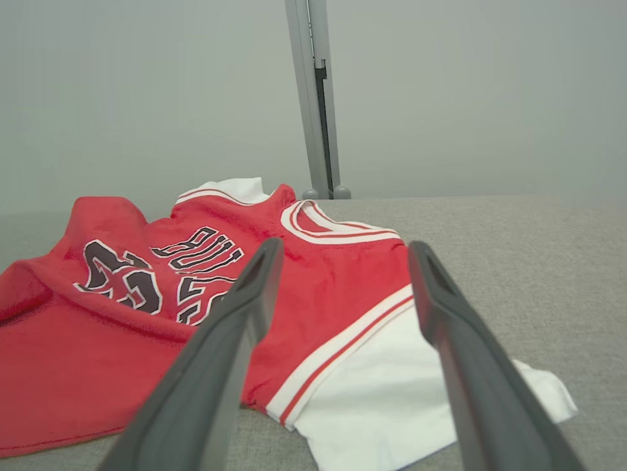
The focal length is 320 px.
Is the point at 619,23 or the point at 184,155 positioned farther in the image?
the point at 184,155

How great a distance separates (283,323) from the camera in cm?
22.7

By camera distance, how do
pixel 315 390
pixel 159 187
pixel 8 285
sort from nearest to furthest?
pixel 315 390, pixel 8 285, pixel 159 187

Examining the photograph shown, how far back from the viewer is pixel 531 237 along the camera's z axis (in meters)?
0.294

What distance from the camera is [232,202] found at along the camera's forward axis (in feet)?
1.325

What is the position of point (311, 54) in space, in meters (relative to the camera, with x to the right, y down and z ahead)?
(-0.003, -0.338, 0.593)

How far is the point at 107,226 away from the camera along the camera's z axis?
328 mm

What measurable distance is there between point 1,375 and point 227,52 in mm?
582

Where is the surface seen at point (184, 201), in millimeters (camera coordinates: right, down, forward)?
(-155, -42, 405)

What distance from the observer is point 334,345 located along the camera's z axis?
0.673ft

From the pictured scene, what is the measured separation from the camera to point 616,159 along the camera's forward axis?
0.567m

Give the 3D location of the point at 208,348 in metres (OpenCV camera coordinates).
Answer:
(-0.023, 0.024, 0.072)

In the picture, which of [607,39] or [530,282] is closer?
[530,282]

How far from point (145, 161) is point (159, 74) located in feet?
0.665

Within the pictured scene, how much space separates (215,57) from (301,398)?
63.6cm

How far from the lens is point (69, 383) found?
219 millimetres

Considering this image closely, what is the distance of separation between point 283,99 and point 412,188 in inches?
12.89

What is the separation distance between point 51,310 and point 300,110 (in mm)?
513

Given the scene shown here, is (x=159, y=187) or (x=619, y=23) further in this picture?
(x=159, y=187)

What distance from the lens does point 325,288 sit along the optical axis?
9.89 inches

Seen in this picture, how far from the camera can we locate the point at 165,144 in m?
0.734

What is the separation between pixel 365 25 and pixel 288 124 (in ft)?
0.758

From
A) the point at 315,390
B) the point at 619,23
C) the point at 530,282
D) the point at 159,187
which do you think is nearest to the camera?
the point at 315,390
